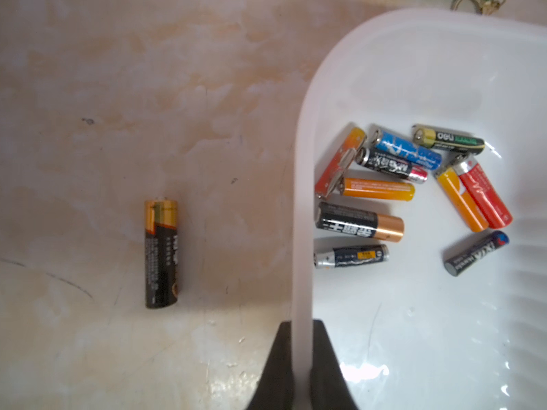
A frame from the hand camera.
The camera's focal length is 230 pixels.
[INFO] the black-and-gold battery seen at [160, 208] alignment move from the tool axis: left: 6.7 cm; up: 3.5 cm
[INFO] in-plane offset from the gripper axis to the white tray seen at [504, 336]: right: 13.6 cm; down: 5.4 cm
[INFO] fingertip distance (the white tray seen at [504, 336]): 15.1 cm
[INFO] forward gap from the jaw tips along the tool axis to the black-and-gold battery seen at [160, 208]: 3.6 cm
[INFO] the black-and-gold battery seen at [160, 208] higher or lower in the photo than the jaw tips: higher
